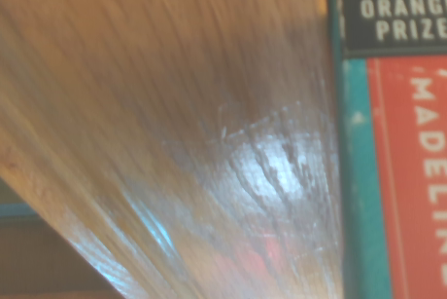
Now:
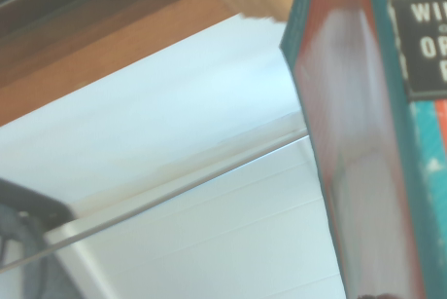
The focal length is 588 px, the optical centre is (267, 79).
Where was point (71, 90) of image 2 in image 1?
out of view
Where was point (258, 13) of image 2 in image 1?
out of view
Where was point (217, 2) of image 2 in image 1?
out of view
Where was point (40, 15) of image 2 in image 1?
out of view
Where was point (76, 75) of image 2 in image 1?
out of view
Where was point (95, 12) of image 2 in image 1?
[12, 247]
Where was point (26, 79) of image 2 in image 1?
out of view
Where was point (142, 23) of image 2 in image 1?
out of view
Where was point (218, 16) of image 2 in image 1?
out of view
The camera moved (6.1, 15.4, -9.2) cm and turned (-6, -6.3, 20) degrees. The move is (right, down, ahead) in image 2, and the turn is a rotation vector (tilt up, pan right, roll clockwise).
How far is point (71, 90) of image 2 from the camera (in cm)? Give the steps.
In image 1: out of view, so can't triangulate
Depth ≈ 44.5 cm
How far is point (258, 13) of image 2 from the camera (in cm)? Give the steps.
In image 1: out of view, so can't triangulate
Depth ≈ 41.2 cm
